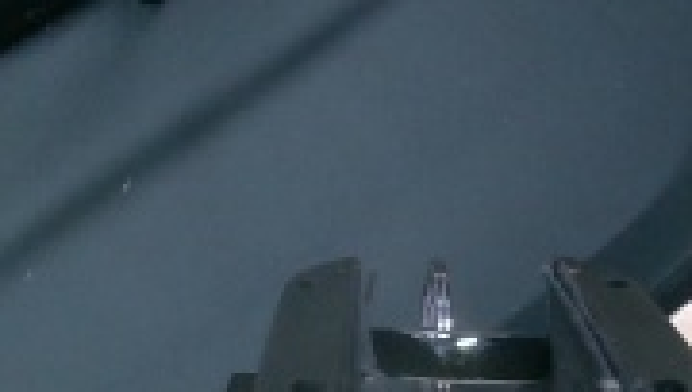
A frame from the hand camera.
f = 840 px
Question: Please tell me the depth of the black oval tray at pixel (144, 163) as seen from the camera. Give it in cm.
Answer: 21.8 cm

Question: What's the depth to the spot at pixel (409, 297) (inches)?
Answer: 8.5 in

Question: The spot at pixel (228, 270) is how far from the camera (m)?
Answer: 0.215 m

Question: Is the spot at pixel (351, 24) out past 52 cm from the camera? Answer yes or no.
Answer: no

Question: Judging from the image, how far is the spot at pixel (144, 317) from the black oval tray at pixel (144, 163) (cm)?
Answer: 3.9 cm

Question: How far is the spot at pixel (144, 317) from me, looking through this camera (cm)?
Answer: 21.1 cm

